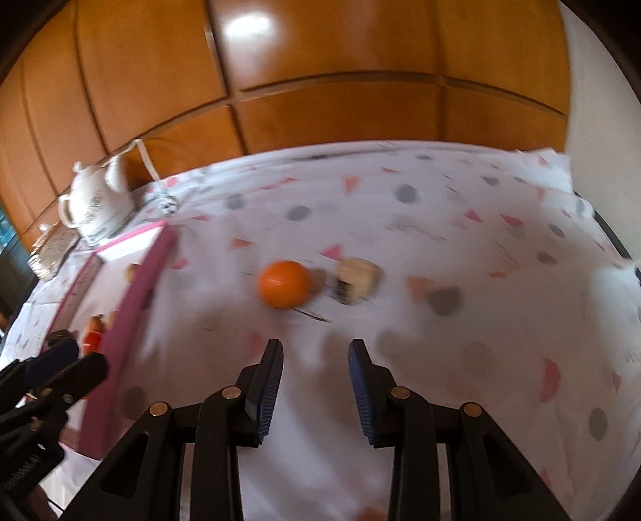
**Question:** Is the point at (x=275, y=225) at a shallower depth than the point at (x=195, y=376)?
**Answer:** No

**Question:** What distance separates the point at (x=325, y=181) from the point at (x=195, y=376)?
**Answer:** 0.279 m

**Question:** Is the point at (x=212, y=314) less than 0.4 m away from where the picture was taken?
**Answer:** Yes

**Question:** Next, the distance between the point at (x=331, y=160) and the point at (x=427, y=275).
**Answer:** 0.288 m

